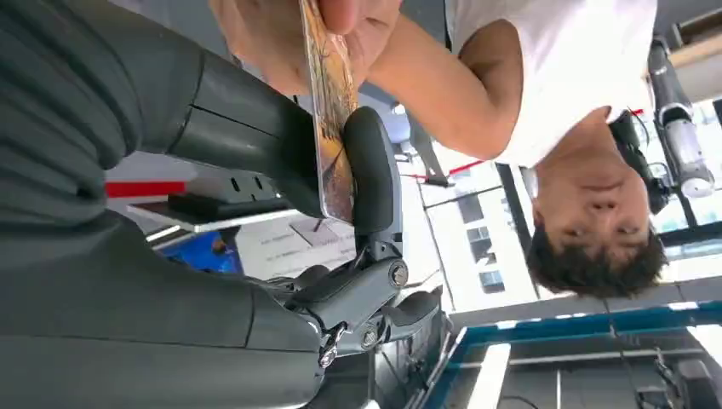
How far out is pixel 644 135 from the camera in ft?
5.279

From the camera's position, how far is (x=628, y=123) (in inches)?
62.72

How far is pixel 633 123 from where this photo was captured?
5.261ft
